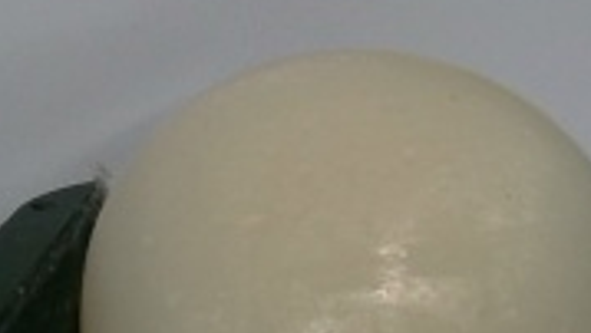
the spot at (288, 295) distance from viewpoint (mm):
70
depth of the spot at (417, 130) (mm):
79
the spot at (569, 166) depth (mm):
81
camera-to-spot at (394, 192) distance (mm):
74
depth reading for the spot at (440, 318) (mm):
69
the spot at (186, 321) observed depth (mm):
70
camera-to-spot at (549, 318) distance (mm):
70
